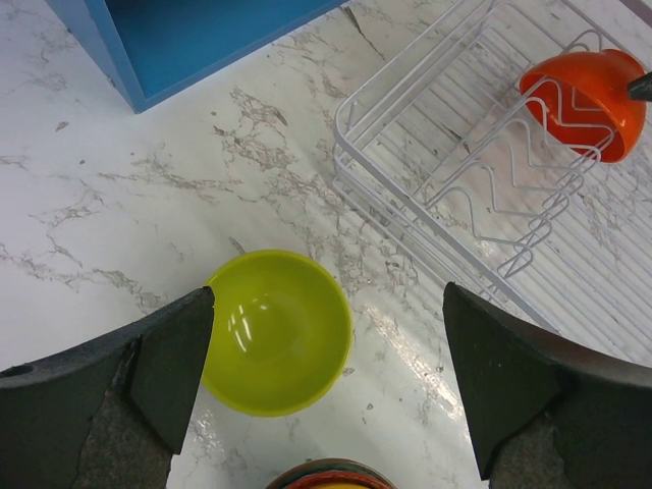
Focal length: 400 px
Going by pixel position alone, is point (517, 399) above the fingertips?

no

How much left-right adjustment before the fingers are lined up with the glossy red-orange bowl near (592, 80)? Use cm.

20.4 centimeters to the right

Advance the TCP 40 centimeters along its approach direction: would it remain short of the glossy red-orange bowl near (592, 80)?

no

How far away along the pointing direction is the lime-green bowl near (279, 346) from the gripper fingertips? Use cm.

about 5.8 centimeters

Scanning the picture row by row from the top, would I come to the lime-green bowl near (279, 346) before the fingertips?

no

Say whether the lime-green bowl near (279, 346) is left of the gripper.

yes

